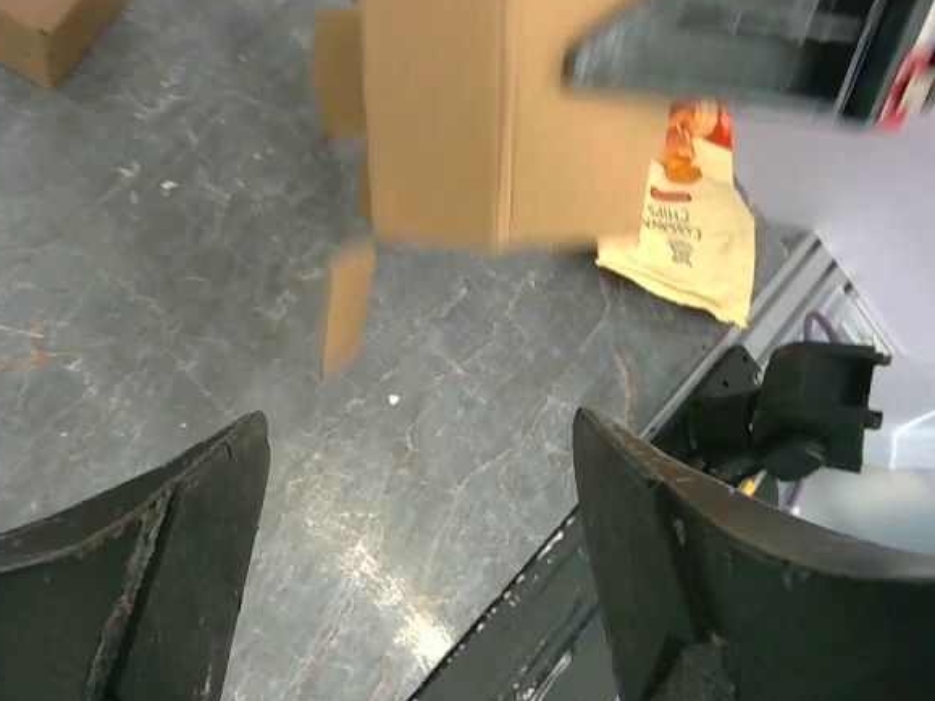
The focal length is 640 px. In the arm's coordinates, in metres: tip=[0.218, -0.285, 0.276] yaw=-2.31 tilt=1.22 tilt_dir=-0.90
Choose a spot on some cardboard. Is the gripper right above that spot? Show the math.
Cardboard: at (28, 13)
Where the gripper would land: (248, 508)
Error right in the image ≈ -0.151 m
Error up in the image ≈ 0.255 m
Image right, in the arm's axes = (cos(yaw), sin(yaw)) = (cos(-2.31), sin(-2.31)) = (-0.674, -0.739)
Image up, in the arm's axes = (-sin(yaw), cos(yaw)) = (0.739, -0.674)
Move = error right * image right + error up * image up = -0.151 * (-0.674, -0.739) + 0.255 * (0.739, -0.674) = (0.290, -0.060) m
Goal = tip + move = (0.218, -0.285) + (0.290, -0.060) = (0.508, -0.345) m
Length of the move = sqrt(0.290^2 + (-0.060)^2) = 0.296 m
Lined up (within 0.02 m)? 0.296 >= 0.02, so no
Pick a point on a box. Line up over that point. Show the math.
Box: at (488, 159)
Where the gripper would land: (248, 508)
Error right in the image ≈ 0.030 m
Error up in the image ≈ 0.092 m
Image right, in the arm's axes = (cos(yaw), sin(yaw)) = (cos(-2.31), sin(-2.31)) = (-0.674, -0.739)
Image up, in the arm's axes = (-sin(yaw), cos(yaw)) = (0.739, -0.674)
Move = error right * image right + error up * image up = 0.030 * (-0.674, -0.739) + 0.092 * (0.739, -0.674) = (0.048, -0.084) m
Goal = tip + move = (0.218, -0.285) + (0.048, -0.084) = (0.266, -0.369) m
Length of the move = sqrt(0.048^2 + (-0.084)^2) = 0.097 m
Lined up already (within 0.02 m)? 0.097 >= 0.02, so no
